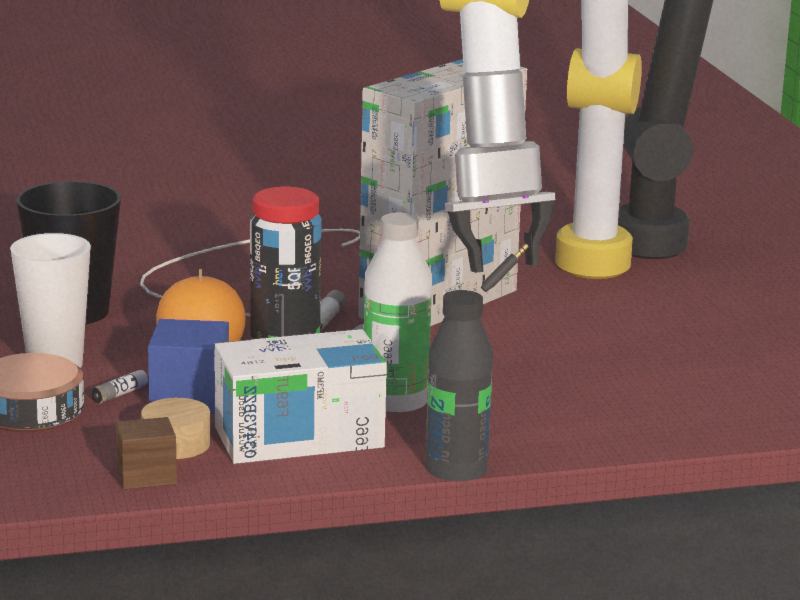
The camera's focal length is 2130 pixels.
Q1. Camera distance of the spot at (193, 76)? (Unit: metres)
A1. around 2.62 metres

Q2. How far off is the spot at (186, 552) from the plug at (502, 270)? (Unit: metres)
A2. around 1.53 metres

Q3. distance from camera to the block at (185, 359)? (Unit: metres)
A3. around 1.71 metres

Q4. If you measured straight from the jar at (285, 263) to the spot at (494, 395) with a ruler, what would you get? (Unit: metres)
A4. around 0.21 metres

Q5. the spot at (228, 302) vs the spot at (186, 552), which is further away
A5. the spot at (186, 552)

Q6. Please determine how far apart the block at (185, 359) and the spot at (411, 331) are. (Unit: metres)
A6. around 0.18 metres

Q7. Along the viewing direction, how far away is the plug at (502, 270)? (Unit: metres)
A7. around 1.63 metres

